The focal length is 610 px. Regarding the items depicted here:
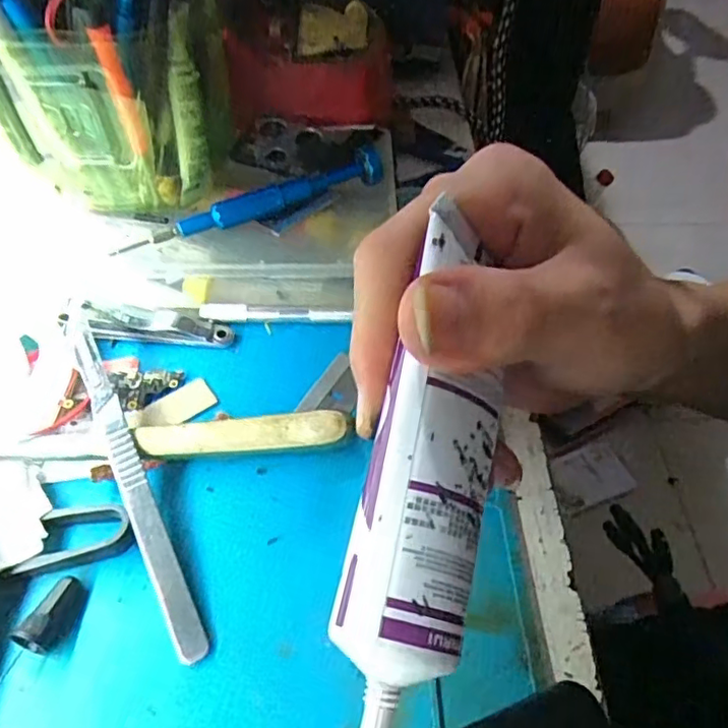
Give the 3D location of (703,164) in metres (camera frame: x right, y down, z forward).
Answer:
(1.011, -0.596, 1.816)

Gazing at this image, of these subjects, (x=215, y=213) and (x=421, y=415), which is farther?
(x=215, y=213)

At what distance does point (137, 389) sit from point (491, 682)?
0.532 ft

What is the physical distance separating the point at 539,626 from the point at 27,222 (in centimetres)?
25.1

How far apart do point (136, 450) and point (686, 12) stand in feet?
8.962

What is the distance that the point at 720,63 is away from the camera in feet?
7.335

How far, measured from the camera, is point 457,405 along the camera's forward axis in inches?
5.64

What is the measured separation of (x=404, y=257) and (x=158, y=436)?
0.114m

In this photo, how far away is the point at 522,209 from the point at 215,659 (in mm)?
156

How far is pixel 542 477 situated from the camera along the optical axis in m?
0.222

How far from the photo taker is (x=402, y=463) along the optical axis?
0.136m

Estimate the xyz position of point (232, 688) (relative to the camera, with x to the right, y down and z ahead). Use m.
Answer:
(-0.038, 0.094, 0.176)

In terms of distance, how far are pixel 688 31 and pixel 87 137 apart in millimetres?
2628

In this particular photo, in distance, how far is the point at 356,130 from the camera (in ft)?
0.987

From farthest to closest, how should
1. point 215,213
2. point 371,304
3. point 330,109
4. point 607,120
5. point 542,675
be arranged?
1. point 607,120
2. point 330,109
3. point 215,213
4. point 542,675
5. point 371,304

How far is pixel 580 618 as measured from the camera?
7.45 inches

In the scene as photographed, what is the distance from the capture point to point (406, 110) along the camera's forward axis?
0.355m

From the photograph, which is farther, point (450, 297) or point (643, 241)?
point (643, 241)

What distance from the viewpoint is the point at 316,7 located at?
0.329 m

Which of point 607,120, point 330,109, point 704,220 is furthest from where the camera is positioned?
point 607,120

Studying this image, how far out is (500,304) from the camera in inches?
5.45

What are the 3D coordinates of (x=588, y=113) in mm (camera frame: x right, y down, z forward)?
(495, -553, 1344)

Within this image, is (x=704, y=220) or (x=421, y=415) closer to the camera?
(x=421, y=415)
